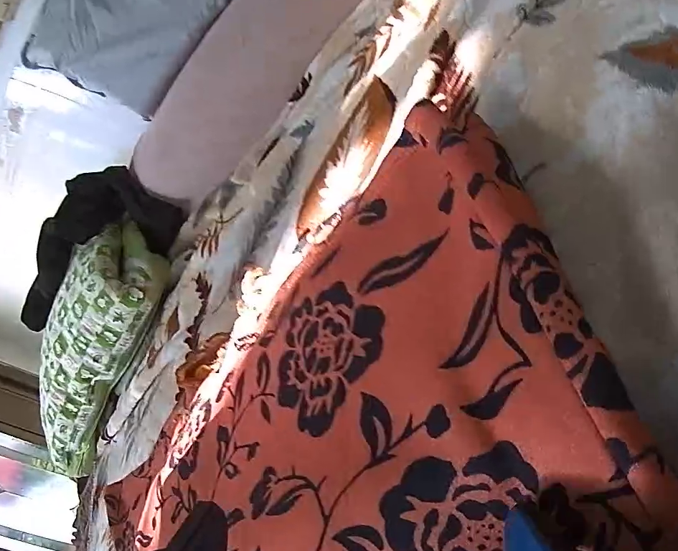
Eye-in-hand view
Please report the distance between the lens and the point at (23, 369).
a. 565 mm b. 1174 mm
b
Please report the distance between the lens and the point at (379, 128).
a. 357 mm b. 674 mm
a
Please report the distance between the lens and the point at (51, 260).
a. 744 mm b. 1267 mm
a
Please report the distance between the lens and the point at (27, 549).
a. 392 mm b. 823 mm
b
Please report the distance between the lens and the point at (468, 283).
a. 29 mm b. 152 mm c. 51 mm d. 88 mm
b
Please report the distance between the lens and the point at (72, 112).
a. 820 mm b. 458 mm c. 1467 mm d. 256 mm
a
